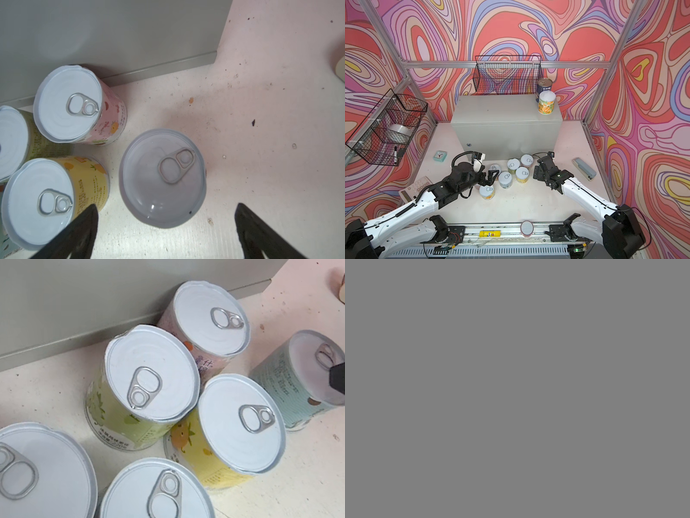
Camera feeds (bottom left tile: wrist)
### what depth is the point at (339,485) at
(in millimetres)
375 millimetres

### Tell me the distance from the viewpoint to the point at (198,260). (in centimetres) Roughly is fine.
30 centimetres

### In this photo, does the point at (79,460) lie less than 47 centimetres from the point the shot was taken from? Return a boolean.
true

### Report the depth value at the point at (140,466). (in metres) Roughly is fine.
0.23 metres

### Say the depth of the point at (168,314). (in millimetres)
303 millimetres

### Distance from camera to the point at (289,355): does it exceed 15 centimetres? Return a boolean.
true

